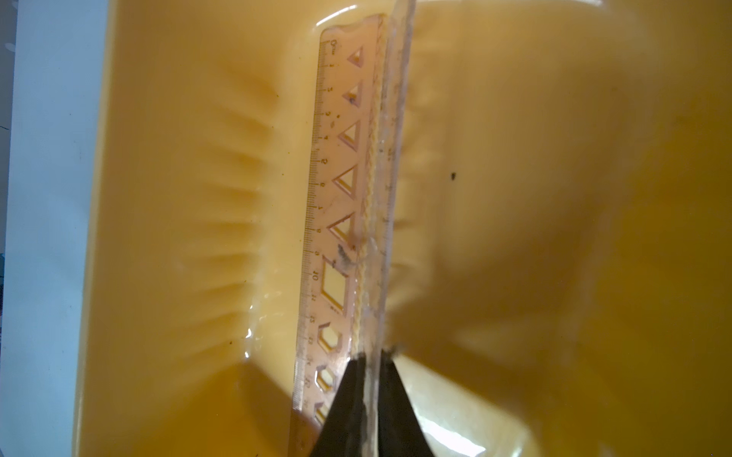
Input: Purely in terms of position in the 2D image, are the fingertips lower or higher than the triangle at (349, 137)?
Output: The fingertips are lower in the 2D image.
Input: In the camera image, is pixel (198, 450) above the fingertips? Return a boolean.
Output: False.
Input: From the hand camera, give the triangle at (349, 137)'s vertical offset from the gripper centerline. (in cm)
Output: 7.1 cm up.
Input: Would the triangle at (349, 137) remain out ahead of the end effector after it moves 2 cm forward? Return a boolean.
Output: true
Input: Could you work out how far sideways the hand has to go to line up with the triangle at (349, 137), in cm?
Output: Probably 0.8 cm left.
